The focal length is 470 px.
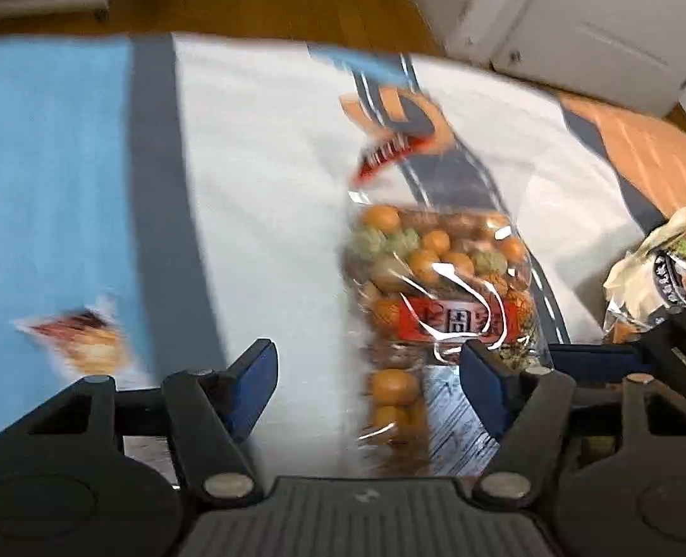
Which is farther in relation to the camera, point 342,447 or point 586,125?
point 586,125

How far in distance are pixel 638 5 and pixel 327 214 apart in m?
1.322

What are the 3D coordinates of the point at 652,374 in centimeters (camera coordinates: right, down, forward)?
(12.9, 4.4, 16.6)

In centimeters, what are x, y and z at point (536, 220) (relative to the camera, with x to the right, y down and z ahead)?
(12.1, -3.5, 27.8)

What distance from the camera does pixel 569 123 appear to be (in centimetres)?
35.2

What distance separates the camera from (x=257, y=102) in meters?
0.271

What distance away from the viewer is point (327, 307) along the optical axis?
21.5 cm

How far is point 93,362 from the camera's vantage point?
0.510ft

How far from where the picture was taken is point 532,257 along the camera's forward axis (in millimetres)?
262

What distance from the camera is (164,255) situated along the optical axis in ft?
0.676

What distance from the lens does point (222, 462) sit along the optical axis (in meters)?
0.071

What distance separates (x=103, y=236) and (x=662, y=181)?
1.415ft

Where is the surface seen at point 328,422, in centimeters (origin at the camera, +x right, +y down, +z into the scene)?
(-0.6, 6.0, 19.0)

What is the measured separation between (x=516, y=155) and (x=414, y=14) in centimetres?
115.6

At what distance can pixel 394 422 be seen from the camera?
188 millimetres

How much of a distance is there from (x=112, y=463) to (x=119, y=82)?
0.834ft

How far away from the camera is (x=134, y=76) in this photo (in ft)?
0.828

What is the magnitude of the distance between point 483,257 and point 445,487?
0.562 ft

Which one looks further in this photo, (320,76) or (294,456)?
(320,76)

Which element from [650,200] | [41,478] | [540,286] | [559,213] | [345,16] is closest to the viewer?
[41,478]

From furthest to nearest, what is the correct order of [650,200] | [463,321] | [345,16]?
[345,16] > [650,200] > [463,321]

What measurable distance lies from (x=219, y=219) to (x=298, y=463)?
0.118 m

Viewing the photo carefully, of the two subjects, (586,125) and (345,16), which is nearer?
(586,125)
